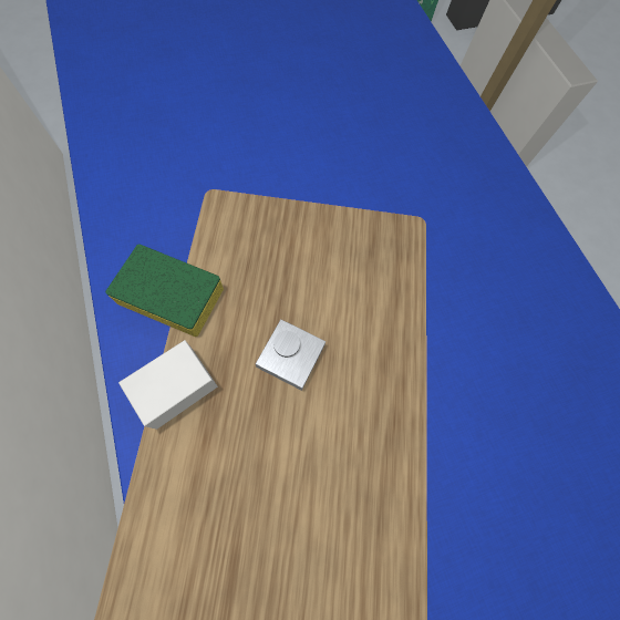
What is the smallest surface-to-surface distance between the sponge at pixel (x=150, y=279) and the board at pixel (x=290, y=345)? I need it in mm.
83 mm

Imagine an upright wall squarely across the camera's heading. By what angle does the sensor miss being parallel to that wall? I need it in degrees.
68°

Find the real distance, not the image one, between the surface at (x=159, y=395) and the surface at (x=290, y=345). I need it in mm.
153 mm

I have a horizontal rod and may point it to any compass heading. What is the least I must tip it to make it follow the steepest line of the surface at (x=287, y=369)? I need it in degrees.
0°

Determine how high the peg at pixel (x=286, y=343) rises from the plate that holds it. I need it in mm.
7 mm

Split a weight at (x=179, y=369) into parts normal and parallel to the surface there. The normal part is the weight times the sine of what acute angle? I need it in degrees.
90°

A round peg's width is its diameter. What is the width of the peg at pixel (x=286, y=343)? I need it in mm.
31 mm

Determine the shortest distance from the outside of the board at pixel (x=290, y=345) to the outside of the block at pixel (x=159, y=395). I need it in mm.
50 mm

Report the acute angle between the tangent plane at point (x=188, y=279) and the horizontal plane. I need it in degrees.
0°

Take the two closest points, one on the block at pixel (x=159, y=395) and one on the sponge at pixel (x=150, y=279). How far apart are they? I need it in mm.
16 mm

